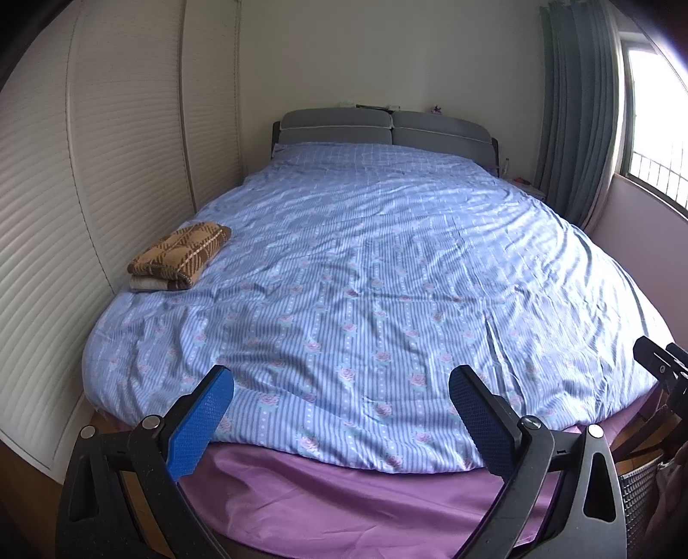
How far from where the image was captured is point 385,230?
2.195ft

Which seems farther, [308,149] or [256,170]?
[256,170]

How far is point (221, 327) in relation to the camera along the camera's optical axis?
0.423 m

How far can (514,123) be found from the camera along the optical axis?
173.2 centimetres

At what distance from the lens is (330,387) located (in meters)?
0.340

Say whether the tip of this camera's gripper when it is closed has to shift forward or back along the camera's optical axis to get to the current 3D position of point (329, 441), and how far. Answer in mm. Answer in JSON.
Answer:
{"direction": "forward", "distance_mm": 138}

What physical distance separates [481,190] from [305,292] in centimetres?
115.9

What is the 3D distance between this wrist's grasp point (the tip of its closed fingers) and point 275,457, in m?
0.196

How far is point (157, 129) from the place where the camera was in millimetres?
1025

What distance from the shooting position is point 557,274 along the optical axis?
546 mm

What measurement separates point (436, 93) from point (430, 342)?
2377 mm

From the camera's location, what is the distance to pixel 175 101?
107.9cm

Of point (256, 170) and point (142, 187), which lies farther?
point (256, 170)

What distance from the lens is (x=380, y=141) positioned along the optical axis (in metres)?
1.788

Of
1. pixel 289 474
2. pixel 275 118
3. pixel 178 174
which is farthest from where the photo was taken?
pixel 275 118

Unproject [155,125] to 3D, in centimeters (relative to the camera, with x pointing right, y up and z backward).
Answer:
(-104.9, 95.2, -100.1)

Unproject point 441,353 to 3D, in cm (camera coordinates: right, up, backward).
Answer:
(15.7, -9.4, -38.2)

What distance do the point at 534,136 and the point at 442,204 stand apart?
2.175 m

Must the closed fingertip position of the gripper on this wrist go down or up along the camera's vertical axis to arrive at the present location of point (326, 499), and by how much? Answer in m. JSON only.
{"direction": "down", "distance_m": 0.187}

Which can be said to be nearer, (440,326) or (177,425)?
(177,425)

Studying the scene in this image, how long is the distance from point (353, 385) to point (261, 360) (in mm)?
143

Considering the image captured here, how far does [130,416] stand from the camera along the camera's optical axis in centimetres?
27.8

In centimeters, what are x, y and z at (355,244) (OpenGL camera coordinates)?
(3.6, 11.3, -61.6)

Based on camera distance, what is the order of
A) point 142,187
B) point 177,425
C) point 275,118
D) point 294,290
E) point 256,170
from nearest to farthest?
point 177,425
point 294,290
point 142,187
point 275,118
point 256,170

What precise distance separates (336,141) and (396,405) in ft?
6.405

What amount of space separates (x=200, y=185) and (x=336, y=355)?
1819mm

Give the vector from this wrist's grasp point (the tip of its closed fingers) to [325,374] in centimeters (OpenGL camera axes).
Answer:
(-2.0, -7.8, -22.0)
